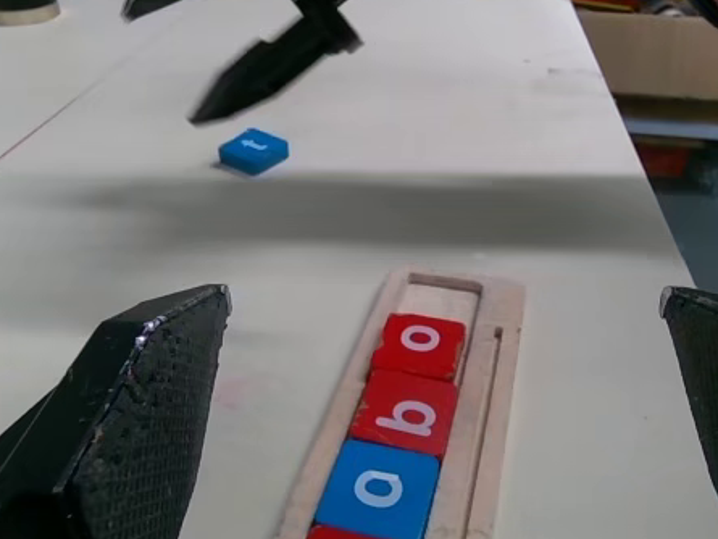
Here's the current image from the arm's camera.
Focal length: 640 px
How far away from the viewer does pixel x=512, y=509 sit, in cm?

Roughly 20.0 centimetres

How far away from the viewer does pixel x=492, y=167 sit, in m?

Roughly 0.389 metres

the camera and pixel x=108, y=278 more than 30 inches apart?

No

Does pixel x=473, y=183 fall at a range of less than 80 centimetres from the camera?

Yes

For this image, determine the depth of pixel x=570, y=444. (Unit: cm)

Roughly 22.0 centimetres

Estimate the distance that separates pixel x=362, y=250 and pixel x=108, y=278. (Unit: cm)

Roughly 12.0 centimetres

